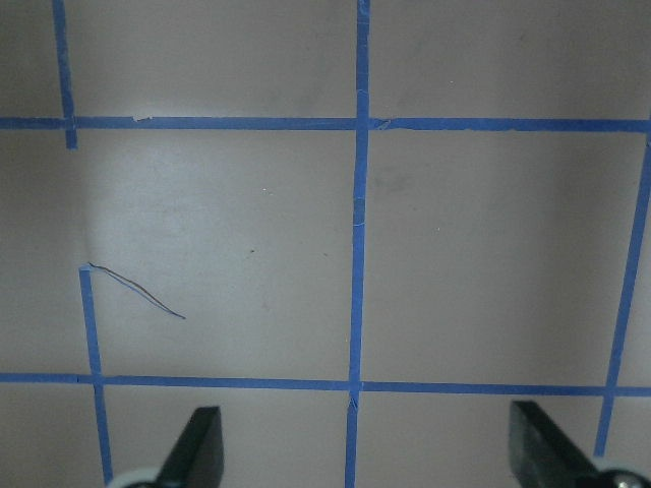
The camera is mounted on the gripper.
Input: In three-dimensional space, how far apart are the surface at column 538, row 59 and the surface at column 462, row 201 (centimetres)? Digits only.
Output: 12.6
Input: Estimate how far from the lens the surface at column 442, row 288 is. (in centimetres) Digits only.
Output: 42.2
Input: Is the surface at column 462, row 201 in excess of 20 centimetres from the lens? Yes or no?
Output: Yes.
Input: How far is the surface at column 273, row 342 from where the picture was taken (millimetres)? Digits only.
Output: 440
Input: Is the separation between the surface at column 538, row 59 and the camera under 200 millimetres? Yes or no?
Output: No.
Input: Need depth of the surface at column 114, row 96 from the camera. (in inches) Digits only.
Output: 15.4
